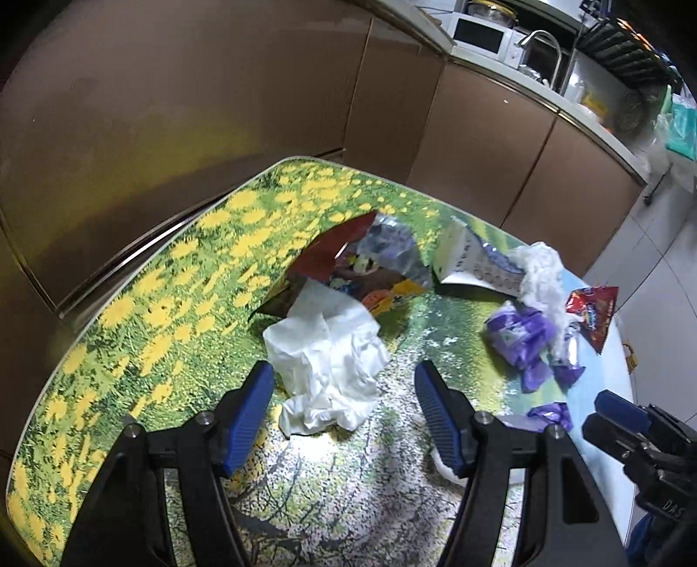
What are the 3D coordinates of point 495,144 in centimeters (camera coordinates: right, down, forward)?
(55.5, -55.2, 76.3)

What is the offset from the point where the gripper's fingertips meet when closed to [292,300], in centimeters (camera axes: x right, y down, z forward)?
(-2.7, -3.1, 0.5)

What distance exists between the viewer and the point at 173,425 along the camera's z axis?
117mm

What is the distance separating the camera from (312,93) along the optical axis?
1.087 feet

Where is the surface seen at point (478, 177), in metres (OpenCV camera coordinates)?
(0.519, -0.453, 0.883)

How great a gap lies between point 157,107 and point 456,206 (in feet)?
3.556

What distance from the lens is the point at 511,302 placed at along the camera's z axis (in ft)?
0.617

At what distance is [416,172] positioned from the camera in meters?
1.018

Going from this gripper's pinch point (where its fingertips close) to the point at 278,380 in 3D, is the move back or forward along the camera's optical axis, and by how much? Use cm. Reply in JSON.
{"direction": "forward", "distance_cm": 1.9}

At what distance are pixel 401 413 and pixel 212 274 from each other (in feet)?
0.558

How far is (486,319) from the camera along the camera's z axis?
0.212 metres

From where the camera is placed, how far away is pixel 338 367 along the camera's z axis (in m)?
0.123

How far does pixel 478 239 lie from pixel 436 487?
0.182 metres

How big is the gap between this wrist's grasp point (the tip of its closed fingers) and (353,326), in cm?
2.0

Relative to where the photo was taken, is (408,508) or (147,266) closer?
(408,508)

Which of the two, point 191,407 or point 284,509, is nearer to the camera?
point 284,509

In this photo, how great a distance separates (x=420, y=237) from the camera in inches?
10.66

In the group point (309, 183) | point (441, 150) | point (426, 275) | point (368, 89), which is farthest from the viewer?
point (441, 150)

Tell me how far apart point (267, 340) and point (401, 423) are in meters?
0.092

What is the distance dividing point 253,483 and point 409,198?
0.335 meters

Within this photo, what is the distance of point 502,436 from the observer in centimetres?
6.3

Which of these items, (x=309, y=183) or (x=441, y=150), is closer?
(x=309, y=183)

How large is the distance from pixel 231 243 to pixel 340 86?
1.208 feet

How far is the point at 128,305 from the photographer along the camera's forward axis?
6.21 inches

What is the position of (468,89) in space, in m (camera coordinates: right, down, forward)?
(0.446, -0.741, 0.681)

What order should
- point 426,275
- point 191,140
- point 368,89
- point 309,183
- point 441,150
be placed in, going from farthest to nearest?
point 441,150 > point 368,89 > point 309,183 > point 191,140 > point 426,275

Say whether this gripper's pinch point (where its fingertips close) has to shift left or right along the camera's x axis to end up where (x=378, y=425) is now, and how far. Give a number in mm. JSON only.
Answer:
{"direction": "right", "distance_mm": 20}
